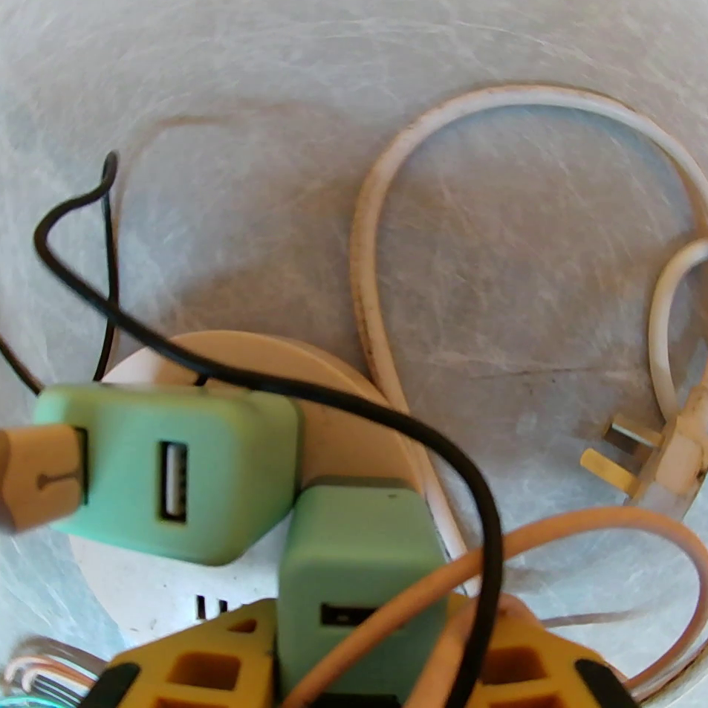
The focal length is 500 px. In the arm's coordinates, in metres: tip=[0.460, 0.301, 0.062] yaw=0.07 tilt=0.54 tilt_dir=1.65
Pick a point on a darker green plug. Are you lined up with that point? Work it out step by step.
Darker green plug: at (353, 541)
Spot straight below the gripper: (355, 603)
Gap right in the image ≈ -0.001 m
Gap up in the image ≈ 0.020 m
Image right, in the arm's axes = (cos(yaw), sin(yaw)) = (cos(0.07), sin(0.07)) = (0.998, 0.070)
Image up, in the arm's axes = (-sin(yaw), cos(yaw)) = (-0.070, 0.998)
Move = gap right × image right + gap up × image up = -0.001 × (0.998, 0.070) + 0.020 × (-0.070, 0.998) = (-0.002, 0.020) m
Goal = tip + move = (0.460, 0.301) + (-0.002, 0.020) = (0.458, 0.321) m
Length of the move = √((-0.002)² + 0.020²) = 0.02010 m
Lined up (within 0.02 m)? 0.02010 ≥ 0.02, so no
